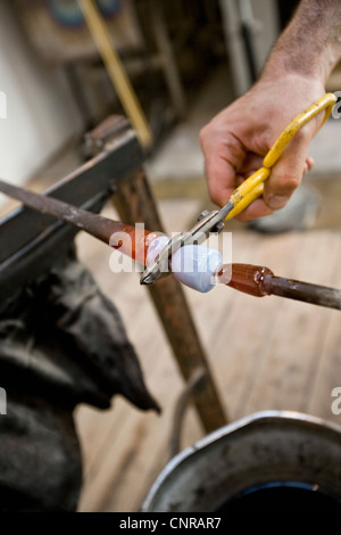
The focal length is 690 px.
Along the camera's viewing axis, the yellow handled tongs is 61.2 cm out.
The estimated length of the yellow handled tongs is 22.8 cm.
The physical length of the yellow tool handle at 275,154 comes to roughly 14.4 cm.
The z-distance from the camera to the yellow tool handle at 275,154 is 61.5 cm.
